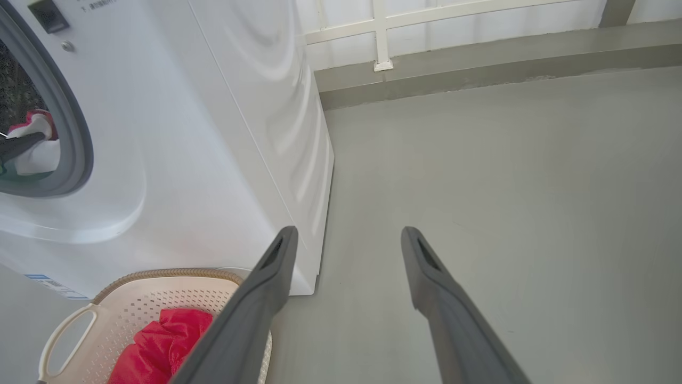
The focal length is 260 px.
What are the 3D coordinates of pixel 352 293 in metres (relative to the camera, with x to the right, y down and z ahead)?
(0.026, 0.150, 0.494)

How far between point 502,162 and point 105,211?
2.666ft

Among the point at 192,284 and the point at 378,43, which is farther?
the point at 378,43

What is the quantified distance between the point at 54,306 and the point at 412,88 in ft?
4.129

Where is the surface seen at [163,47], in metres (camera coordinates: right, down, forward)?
(-0.129, -0.123, 0.187)

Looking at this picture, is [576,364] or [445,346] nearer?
[445,346]

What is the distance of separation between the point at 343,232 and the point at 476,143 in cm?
46.4

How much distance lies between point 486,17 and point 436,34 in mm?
201

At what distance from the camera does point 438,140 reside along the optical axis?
77.3cm

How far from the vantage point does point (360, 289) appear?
495mm

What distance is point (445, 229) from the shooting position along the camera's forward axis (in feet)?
1.813

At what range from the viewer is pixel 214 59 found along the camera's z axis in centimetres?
23.7

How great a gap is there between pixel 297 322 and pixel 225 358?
45.5 cm

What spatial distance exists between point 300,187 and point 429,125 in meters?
0.585

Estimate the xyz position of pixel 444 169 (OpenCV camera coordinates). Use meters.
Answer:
(0.274, -0.117, 0.682)

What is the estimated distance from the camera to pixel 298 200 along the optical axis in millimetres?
435

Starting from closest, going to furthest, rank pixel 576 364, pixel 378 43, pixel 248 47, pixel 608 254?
1. pixel 248 47
2. pixel 576 364
3. pixel 608 254
4. pixel 378 43

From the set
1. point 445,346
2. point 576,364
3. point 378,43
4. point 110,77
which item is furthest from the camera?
point 378,43

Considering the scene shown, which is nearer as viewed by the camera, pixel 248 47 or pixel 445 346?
pixel 445 346

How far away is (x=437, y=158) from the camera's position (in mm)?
718

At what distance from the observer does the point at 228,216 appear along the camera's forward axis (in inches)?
12.76

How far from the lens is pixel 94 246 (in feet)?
1.285

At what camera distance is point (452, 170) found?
2.205 feet
